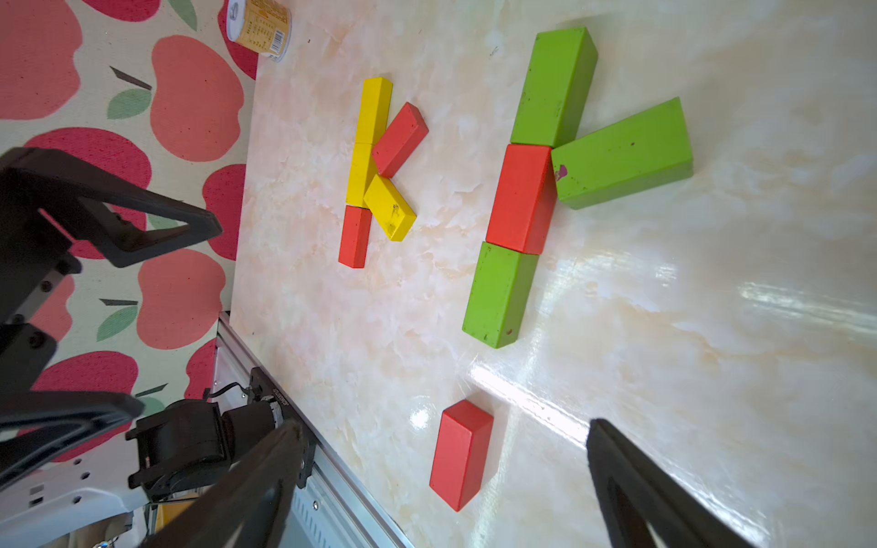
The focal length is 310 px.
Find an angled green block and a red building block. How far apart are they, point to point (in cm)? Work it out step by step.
Angled green block: at (507, 269), depth ≈ 19.8 cm
Red building block: at (406, 132), depth ≈ 28.3 cm
Offset in the image plane ≈ 13.9 cm
Depth offset = 28.3 − 19.8 = 8.5 cm
Straight-line distance = √(offset in the image plane² + depth offset²) = √(13.9² + 8.5²) = 16.3 cm
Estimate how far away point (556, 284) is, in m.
0.21
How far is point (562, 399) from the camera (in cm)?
20.3
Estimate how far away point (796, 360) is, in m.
0.14
